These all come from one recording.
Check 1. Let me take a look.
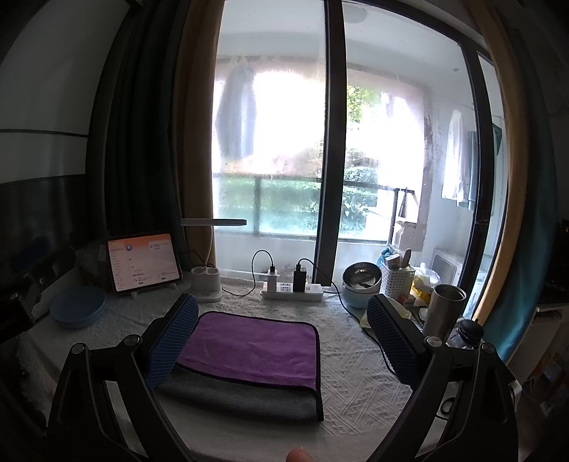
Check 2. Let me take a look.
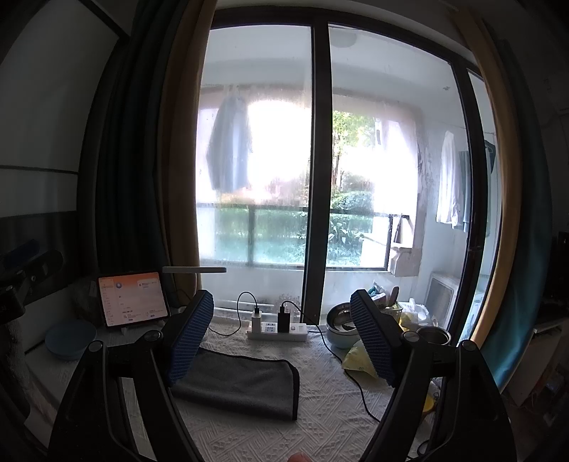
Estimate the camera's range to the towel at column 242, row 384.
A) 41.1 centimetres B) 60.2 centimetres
A) 41.1 centimetres

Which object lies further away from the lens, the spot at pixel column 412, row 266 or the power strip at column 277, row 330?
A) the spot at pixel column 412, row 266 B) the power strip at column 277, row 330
A) the spot at pixel column 412, row 266

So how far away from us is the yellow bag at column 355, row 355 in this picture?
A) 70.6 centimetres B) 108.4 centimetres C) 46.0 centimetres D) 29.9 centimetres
C) 46.0 centimetres

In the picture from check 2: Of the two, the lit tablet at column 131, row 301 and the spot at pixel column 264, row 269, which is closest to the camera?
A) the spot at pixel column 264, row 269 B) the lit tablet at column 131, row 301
B) the lit tablet at column 131, row 301

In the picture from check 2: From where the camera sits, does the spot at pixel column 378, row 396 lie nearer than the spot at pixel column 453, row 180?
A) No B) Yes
B) Yes

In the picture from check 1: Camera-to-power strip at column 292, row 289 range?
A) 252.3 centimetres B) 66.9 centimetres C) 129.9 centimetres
B) 66.9 centimetres

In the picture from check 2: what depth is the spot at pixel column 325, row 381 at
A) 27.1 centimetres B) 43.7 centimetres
B) 43.7 centimetres

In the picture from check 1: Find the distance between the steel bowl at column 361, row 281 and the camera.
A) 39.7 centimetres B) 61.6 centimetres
B) 61.6 centimetres

